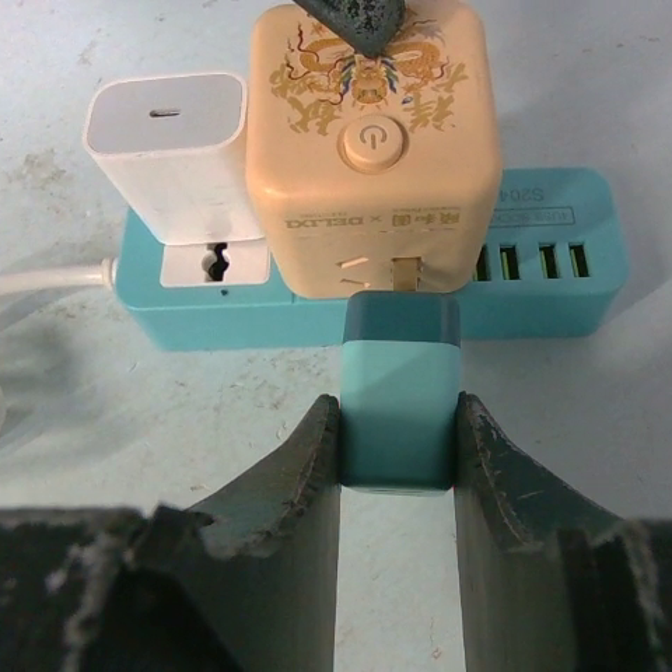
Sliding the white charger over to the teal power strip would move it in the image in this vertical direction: down.
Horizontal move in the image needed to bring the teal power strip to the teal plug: left.
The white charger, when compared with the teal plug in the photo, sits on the left.
